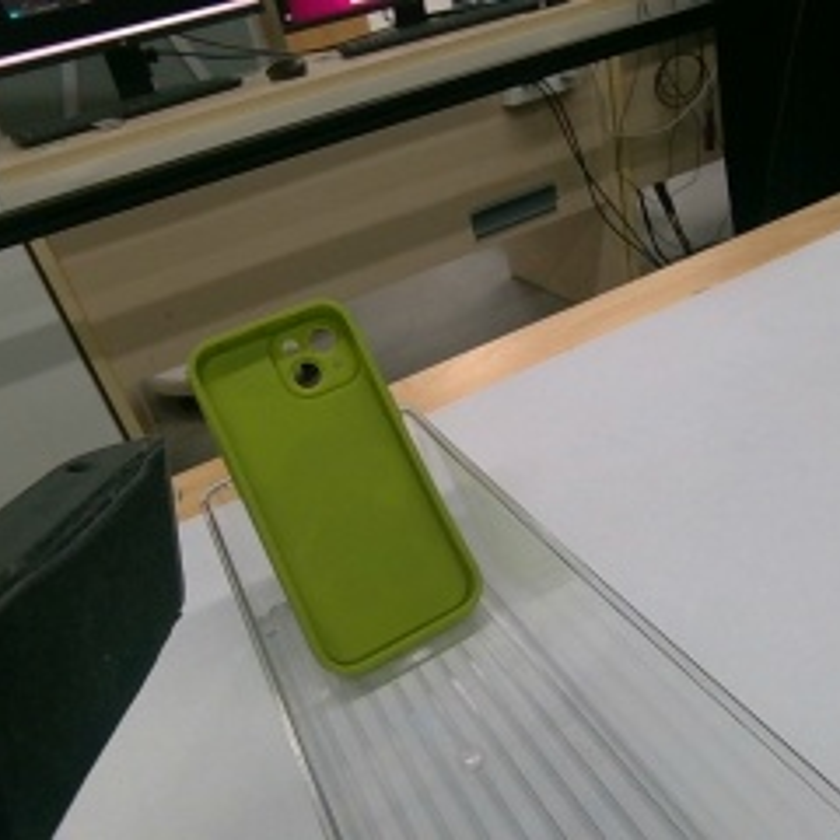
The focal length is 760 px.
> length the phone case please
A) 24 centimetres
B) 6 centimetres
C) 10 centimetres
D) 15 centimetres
D
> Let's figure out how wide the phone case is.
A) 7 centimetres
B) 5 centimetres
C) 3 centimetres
A
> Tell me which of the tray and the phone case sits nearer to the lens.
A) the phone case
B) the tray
B
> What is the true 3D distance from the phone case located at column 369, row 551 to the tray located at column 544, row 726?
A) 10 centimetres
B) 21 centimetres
A
